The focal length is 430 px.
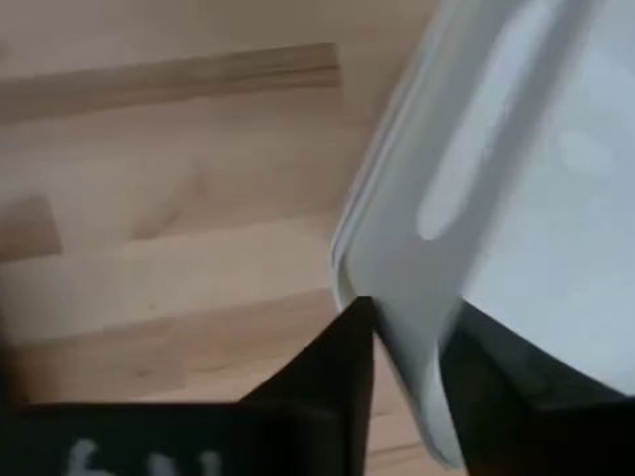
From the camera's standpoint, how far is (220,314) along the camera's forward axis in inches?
9.76

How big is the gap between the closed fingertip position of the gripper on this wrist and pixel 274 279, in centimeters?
14.6

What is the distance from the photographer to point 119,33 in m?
0.218

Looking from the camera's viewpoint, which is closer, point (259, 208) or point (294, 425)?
point (294, 425)

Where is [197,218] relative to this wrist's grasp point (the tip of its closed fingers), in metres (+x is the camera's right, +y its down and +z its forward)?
(-0.084, -0.029, 0.128)

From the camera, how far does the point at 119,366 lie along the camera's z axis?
248 millimetres

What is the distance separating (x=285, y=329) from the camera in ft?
0.833

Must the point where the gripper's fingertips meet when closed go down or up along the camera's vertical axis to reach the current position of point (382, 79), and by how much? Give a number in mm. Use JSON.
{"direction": "up", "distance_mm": 105}

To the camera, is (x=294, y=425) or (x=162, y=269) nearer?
(x=294, y=425)

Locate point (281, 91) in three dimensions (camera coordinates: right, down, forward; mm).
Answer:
(-19, -77, 229)

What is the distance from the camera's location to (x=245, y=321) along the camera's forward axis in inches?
9.86

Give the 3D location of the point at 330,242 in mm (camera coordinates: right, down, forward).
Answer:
(8, 3, 245)

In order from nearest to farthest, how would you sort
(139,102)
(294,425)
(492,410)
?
(294,425) → (492,410) → (139,102)

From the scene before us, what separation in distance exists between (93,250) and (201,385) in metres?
0.095

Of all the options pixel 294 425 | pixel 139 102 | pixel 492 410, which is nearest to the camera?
pixel 294 425

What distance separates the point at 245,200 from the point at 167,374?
11.0cm

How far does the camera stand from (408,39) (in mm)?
232

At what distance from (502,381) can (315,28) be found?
0.212 meters

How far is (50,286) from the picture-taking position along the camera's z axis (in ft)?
0.772

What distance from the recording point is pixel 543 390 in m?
0.058

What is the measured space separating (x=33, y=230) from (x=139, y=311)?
0.065 m

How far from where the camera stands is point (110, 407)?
0.037 m

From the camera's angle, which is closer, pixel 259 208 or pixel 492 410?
pixel 492 410

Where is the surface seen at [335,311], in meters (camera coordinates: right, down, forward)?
(0.011, 0.043, 0.254)

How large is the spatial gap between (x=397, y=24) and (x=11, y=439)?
24.5 cm

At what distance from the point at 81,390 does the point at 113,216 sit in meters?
0.100

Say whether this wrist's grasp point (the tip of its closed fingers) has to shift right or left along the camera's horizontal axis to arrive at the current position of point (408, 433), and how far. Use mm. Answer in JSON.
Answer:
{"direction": "right", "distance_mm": 39}
